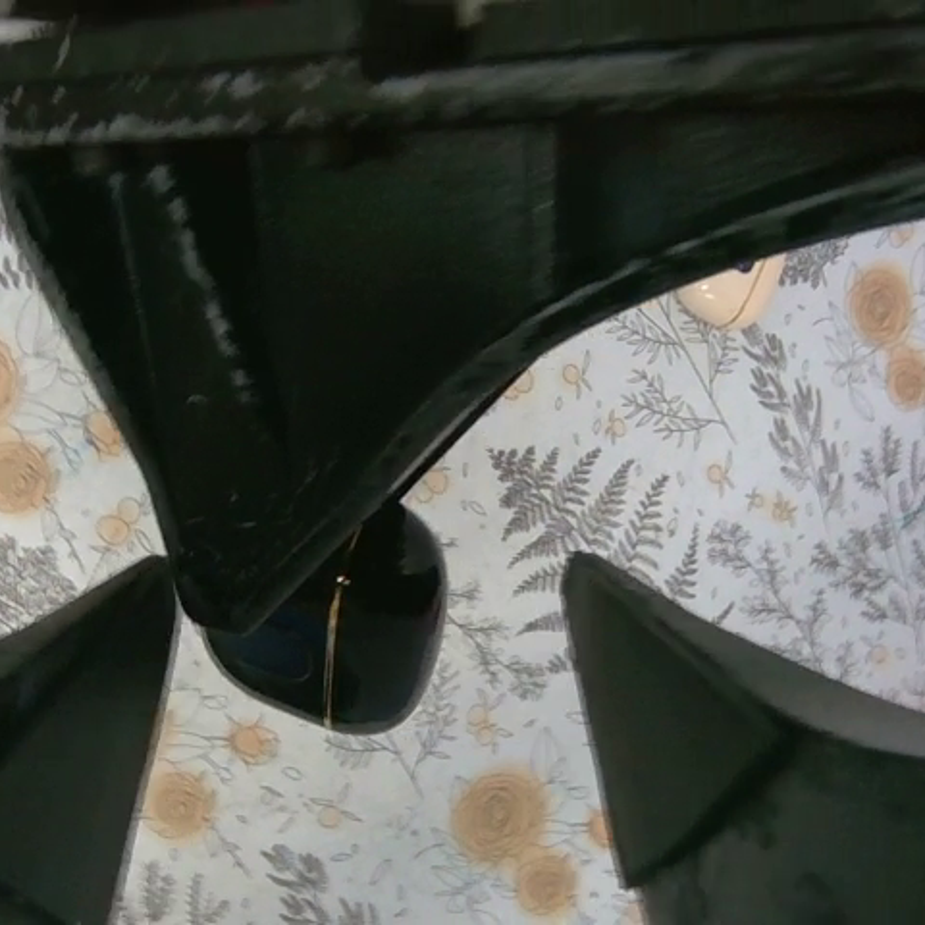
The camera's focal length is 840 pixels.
1. In this wrist-cam shot, is the floral cloth seen at [879, 471] right of the fingers?
yes
2. Moving forward 0.29 metres along where it's aimed, does the hand stay short of the floral cloth seen at [879, 471]?
no
